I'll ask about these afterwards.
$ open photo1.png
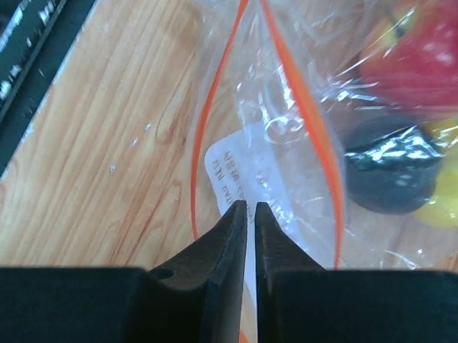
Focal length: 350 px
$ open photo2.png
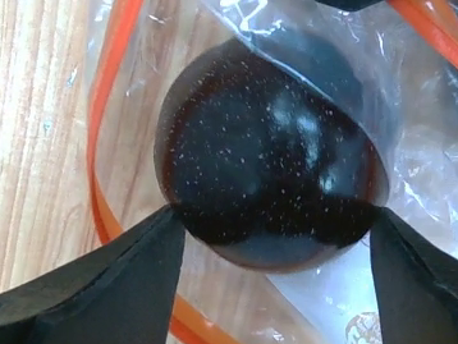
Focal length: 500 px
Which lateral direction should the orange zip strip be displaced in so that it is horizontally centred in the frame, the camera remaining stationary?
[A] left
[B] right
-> B
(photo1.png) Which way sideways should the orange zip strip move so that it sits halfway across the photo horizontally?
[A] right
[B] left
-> B
